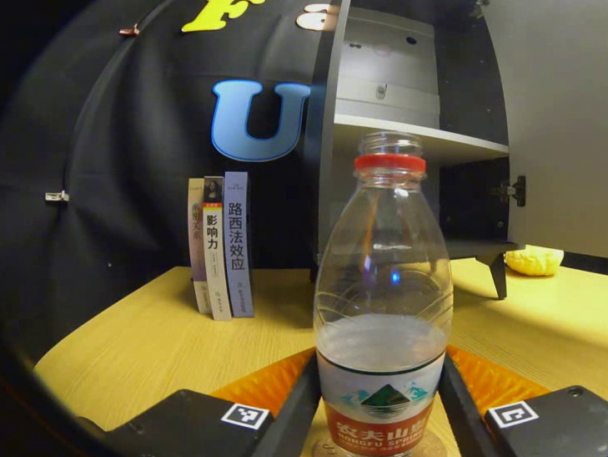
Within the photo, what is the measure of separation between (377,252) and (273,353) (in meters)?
0.31

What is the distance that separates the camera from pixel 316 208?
350 millimetres

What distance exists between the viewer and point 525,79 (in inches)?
11.28

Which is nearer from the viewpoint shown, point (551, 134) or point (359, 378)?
point (359, 378)

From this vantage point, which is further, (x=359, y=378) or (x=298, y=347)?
(x=298, y=347)

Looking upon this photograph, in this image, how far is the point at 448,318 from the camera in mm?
93

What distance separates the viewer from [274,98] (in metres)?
0.73

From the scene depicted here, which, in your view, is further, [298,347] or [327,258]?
[298,347]

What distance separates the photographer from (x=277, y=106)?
2.401ft

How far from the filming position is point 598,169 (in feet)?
0.60

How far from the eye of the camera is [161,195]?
2.328ft

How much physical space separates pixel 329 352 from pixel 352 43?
2.615 feet

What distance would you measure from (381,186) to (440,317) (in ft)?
0.21

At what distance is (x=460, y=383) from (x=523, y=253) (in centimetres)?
65.9

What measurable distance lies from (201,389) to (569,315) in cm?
59.0

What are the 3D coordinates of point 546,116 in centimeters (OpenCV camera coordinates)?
(38.0, -21.7, 26.2)

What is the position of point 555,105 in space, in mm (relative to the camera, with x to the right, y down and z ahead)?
(383, -233, 237)

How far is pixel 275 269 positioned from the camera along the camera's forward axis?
754mm

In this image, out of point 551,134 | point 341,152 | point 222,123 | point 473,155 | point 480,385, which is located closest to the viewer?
point 480,385

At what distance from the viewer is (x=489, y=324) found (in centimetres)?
32.3

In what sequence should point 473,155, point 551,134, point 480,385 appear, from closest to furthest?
point 480,385 < point 551,134 < point 473,155

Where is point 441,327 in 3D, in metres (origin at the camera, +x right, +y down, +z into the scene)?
(0.053, 0.046, 0.090)

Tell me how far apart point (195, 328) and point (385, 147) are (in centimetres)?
41.9
